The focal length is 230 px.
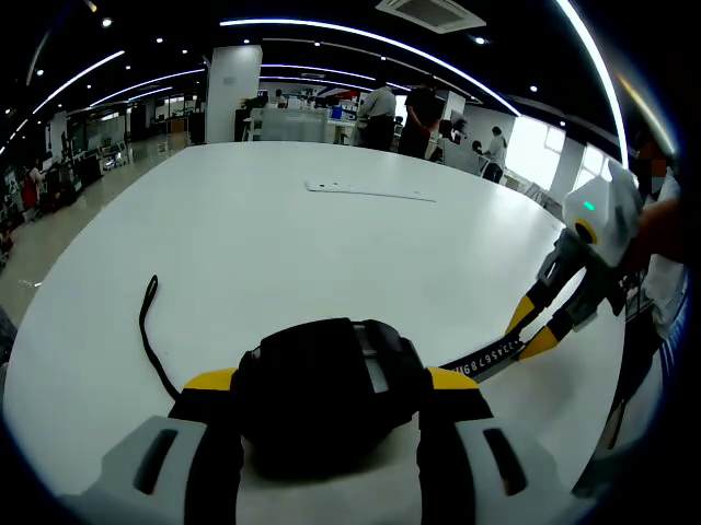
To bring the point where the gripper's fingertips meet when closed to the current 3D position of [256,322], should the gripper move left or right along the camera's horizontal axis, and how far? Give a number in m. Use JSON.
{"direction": "left", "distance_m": 0.071}

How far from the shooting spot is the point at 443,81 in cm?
405.7

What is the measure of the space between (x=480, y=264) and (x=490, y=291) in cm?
6.4

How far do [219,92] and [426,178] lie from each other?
5.29 m

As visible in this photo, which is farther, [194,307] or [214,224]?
[214,224]

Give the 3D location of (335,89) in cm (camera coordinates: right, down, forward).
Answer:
(-16.1, -502.3, 513.9)

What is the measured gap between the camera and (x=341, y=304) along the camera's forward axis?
20.3cm

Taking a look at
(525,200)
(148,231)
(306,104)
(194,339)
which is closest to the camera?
(194,339)

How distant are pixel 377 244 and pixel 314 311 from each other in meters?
0.14

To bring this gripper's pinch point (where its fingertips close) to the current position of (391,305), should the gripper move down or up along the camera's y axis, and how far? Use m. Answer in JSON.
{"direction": "up", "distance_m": 0.021}

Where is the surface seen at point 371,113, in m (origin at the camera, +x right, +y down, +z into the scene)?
(0.373, -1.880, 2.371)

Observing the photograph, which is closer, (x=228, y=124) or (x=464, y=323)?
(x=464, y=323)

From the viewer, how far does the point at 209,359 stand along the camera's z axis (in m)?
0.14

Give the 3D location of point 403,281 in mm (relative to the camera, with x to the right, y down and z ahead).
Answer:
(67, 17, 244)

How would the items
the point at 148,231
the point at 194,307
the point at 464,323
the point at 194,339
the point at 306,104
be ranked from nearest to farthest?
the point at 194,339 < the point at 194,307 < the point at 464,323 < the point at 148,231 < the point at 306,104

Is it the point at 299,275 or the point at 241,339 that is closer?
the point at 241,339

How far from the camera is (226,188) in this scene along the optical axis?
37.4 cm

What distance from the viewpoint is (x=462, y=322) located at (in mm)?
207

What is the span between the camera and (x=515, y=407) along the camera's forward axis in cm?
13.0

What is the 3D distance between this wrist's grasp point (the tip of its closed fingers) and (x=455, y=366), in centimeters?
9.2

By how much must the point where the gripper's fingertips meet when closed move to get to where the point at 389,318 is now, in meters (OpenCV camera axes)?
(0.039, -0.012, 0.083)

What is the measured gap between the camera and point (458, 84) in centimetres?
399.8

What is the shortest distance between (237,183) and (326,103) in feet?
20.26

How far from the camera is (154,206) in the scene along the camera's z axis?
0.970 ft

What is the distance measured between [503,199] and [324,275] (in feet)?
3.22

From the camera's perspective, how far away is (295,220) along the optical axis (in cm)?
31.0

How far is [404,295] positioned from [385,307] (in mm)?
31
